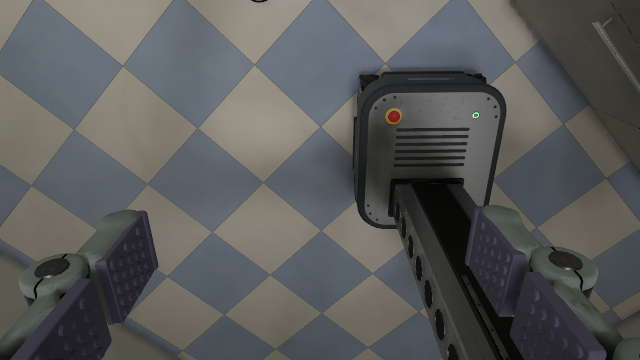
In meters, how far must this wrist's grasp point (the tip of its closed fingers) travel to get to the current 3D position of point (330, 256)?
1.54

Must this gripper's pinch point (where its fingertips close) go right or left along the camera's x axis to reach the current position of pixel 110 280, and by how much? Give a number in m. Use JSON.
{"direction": "left", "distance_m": 0.054}

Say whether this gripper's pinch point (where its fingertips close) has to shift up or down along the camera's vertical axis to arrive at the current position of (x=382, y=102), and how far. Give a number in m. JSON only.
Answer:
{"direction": "up", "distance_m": 0.233}

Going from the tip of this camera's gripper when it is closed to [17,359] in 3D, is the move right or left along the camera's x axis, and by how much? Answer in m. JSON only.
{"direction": "left", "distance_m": 0.056}

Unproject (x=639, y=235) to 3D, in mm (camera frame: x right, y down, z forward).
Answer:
(1276, 222, 1630)

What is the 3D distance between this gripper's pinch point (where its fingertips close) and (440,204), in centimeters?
102.0

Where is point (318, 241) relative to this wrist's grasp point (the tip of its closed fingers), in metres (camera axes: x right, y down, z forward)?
(-0.003, 0.225, 1.480)

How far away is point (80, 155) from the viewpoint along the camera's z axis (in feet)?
4.75

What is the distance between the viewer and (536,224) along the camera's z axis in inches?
63.00

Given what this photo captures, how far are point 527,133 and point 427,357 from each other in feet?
3.68

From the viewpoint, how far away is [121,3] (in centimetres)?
123.7

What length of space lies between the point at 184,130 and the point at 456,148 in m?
0.90

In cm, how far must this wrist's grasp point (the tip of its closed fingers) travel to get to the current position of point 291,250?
152.4

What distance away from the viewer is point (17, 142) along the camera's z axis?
142.3cm

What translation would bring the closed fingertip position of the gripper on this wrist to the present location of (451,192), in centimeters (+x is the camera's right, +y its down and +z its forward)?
(37.8, 1.7, 102.5)

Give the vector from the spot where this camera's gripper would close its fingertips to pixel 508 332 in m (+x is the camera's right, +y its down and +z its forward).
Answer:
(0.324, 0.241, 0.556)

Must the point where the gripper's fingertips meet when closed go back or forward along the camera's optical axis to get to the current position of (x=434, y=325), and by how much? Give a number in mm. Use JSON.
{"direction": "forward", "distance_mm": 684}

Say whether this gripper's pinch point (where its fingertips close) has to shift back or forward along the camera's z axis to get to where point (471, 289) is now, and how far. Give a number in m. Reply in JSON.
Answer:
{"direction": "forward", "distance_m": 0.649}

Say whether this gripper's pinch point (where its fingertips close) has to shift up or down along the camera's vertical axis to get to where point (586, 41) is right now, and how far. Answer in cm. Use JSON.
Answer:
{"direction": "up", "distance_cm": 34.9}

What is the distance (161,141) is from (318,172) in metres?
0.56
